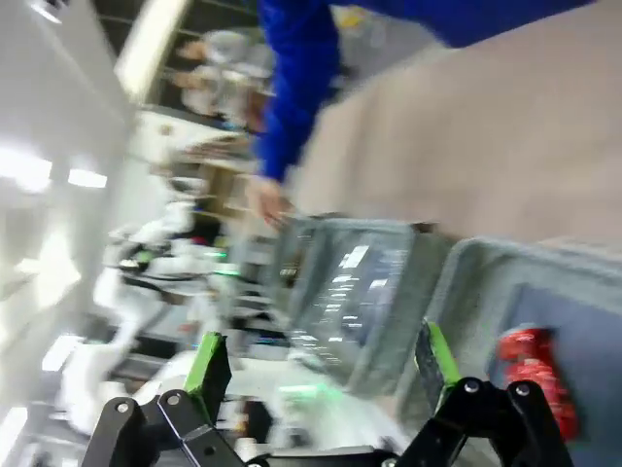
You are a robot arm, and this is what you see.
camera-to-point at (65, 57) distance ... 7.0 feet.
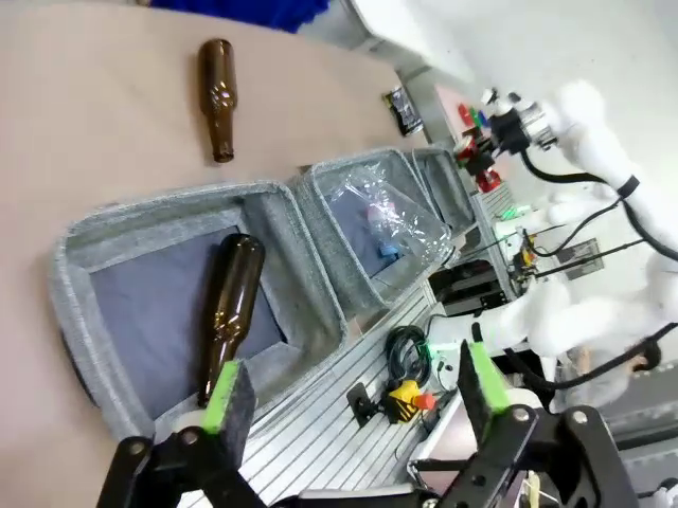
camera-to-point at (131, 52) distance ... 1.4 feet.
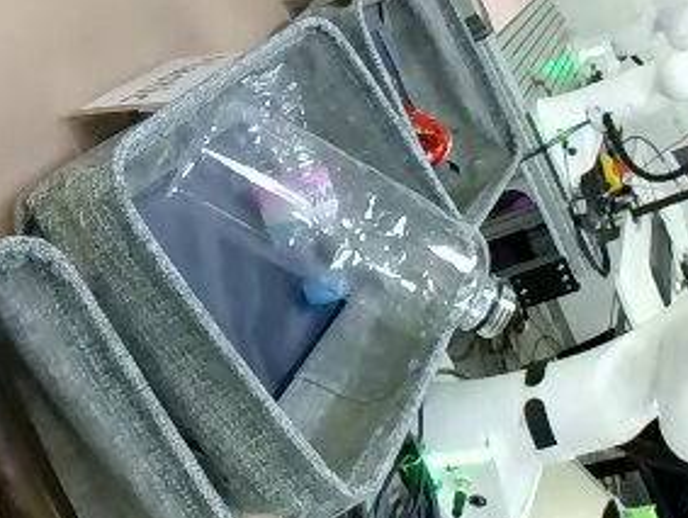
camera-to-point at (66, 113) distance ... 1.6 feet.
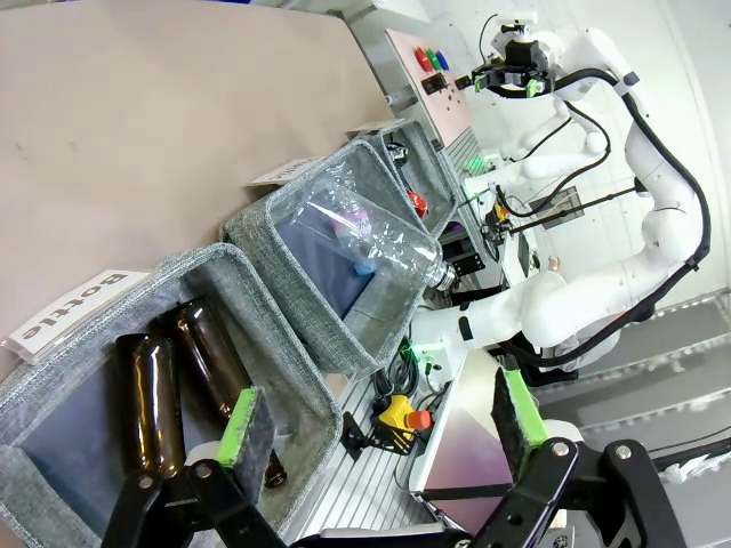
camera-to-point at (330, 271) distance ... 1.9 feet.
